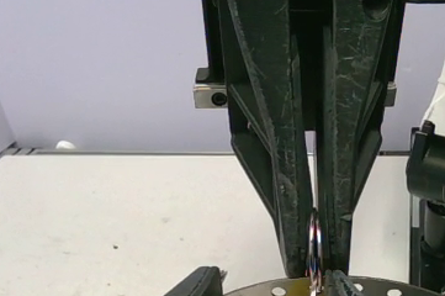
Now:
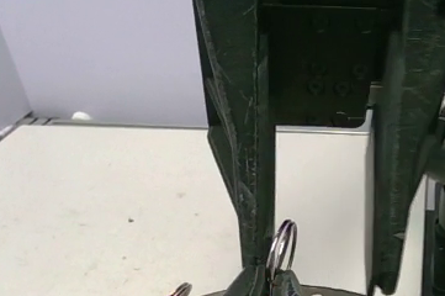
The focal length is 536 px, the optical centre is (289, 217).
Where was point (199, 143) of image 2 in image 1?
[184, 168]
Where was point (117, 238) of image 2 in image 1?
[102, 265]
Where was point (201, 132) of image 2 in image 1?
[185, 157]
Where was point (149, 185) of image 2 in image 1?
[134, 211]
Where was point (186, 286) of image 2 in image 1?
out of view
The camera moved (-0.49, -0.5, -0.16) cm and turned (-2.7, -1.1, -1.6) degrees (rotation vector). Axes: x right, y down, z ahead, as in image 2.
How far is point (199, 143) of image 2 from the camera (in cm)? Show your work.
In image 1: (184, 168)
Lens distortion: small
With the camera's turn undone = (184, 168) rotated by (2.7, 1.1, 1.6) degrees = (196, 140)
Disparity in x = 196 − 199 = -3 px, too small to triangulate
Depth by eye ≈ 83.1 cm
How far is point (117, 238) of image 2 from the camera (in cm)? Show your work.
In image 1: (102, 265)
Lens distortion: small
With the camera's turn undone = (102, 265) rotated by (2.7, 1.1, 1.6) degrees = (113, 234)
Disparity in x = 113 − 117 = -4 px, too small to triangulate
Depth by eye ≈ 65.4 cm
